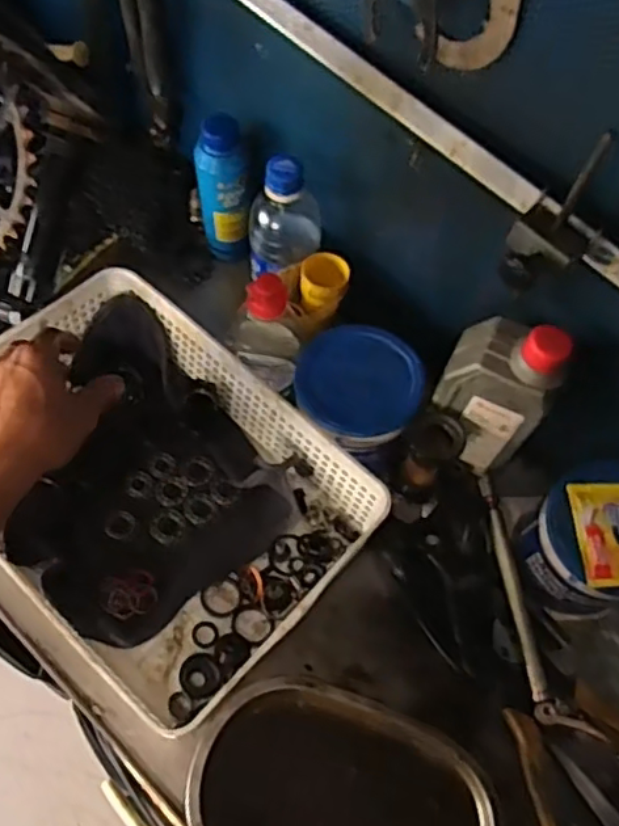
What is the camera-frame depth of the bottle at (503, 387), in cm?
58.5
